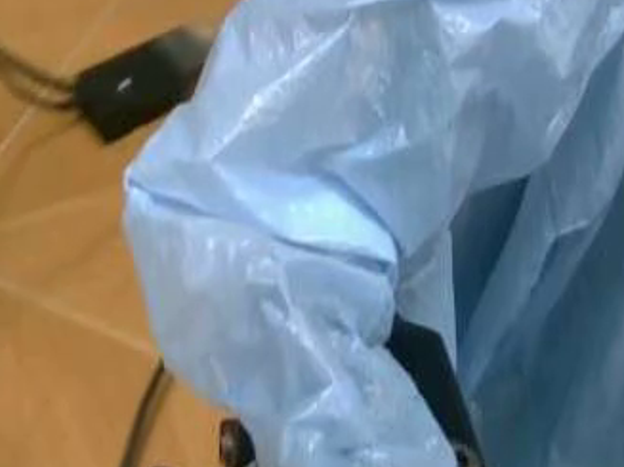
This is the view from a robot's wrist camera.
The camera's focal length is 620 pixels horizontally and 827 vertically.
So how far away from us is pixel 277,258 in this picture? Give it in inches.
3.5 in
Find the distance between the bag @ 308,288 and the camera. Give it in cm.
9.1 cm
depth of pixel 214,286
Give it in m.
0.090 m
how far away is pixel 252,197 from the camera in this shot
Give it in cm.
9.3 cm
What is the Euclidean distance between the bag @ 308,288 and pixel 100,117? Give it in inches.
19.8 in
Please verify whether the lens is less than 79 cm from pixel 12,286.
yes
